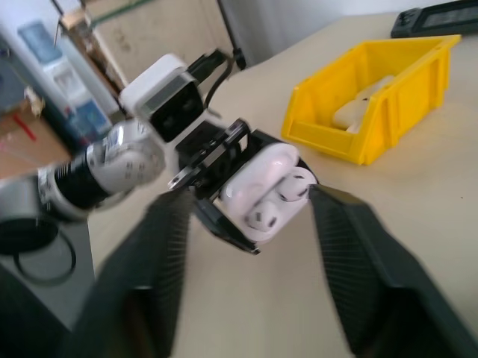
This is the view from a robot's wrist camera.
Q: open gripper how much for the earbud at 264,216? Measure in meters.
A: 0.019m
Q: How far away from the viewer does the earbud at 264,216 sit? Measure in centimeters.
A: 17.8cm
